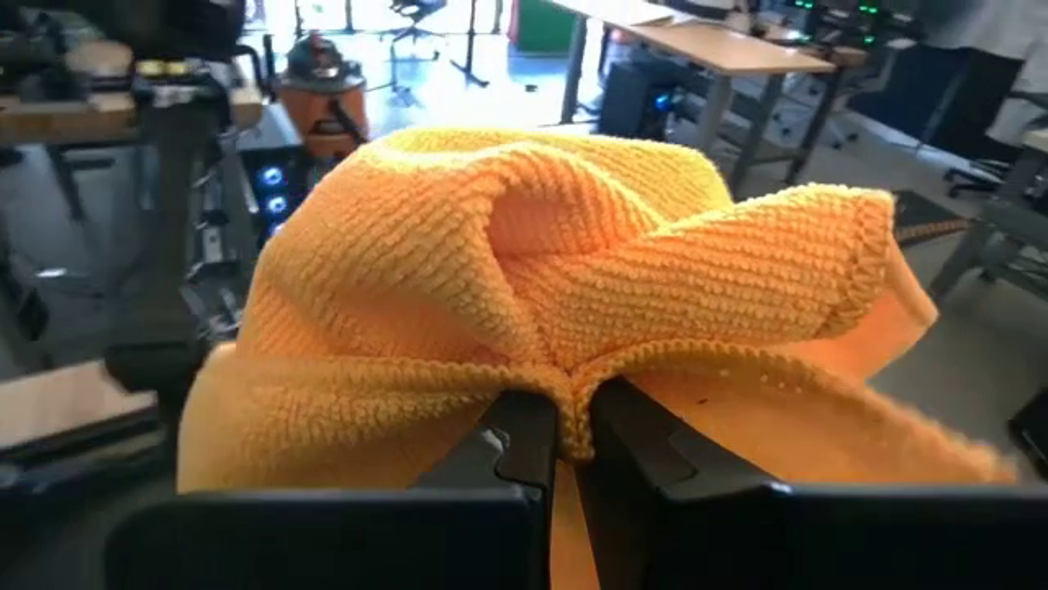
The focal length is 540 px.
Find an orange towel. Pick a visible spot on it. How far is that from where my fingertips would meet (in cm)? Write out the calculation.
Where the fingertips would meet: at (573, 382), depth ≈ 10.9 cm
Orange towel: at (496, 261), depth ≈ 9.5 cm
Ahead = object depth - fingertip depth = 9.5 - 10.9 = -1.4 cm
Right of the fingertips ≈ -1.5 cm
Down from the fingertips ≈ -2.4 cm
Straight-line distance = √(ahead² + right² + down²) = √((-1.4)² + (-1.5)² + (-2.4)²) = 3.2 cm
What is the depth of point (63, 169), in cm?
216.8
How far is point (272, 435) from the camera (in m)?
0.097
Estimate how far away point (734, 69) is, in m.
2.170
